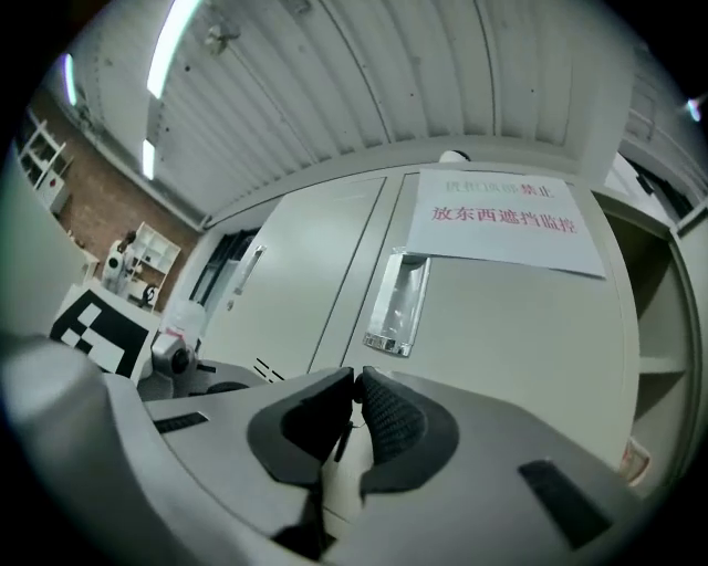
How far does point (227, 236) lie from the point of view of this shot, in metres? 3.029
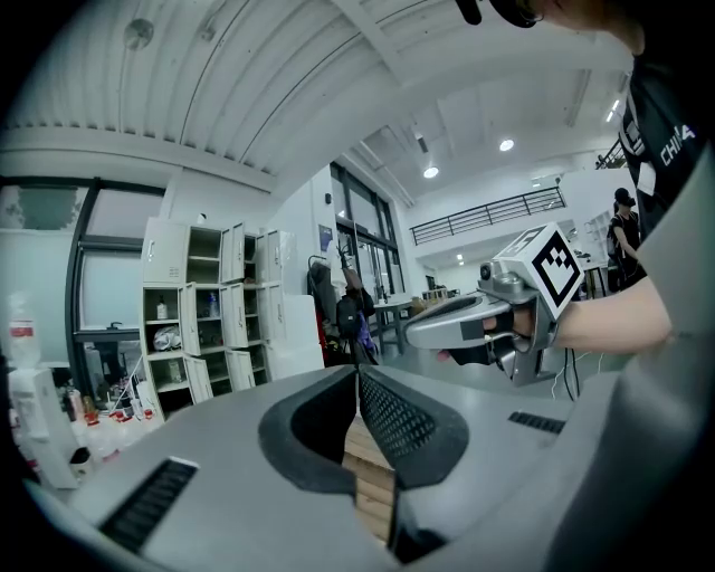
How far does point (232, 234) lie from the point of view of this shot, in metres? 1.088
